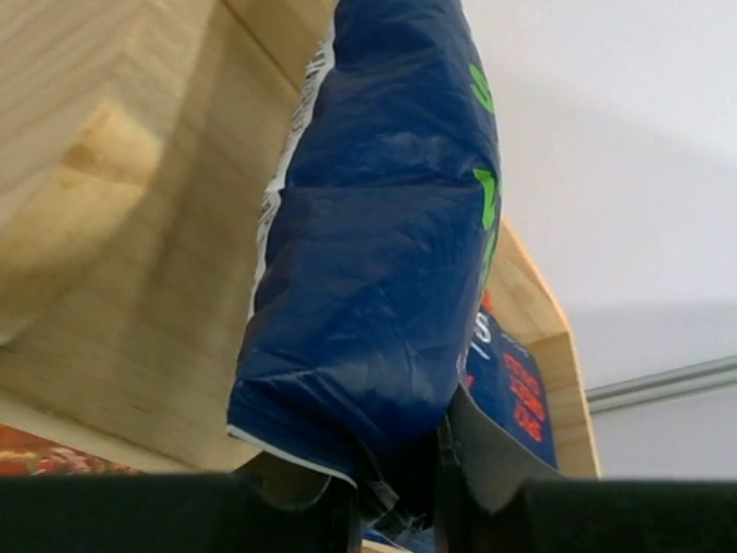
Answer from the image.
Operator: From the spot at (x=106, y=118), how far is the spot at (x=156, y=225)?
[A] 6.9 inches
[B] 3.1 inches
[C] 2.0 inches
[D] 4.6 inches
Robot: [B] 3.1 inches
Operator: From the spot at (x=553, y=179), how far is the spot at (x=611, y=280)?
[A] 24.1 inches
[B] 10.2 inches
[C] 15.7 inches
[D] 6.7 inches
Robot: [D] 6.7 inches
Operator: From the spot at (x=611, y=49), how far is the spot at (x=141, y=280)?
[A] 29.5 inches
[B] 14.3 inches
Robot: [B] 14.3 inches
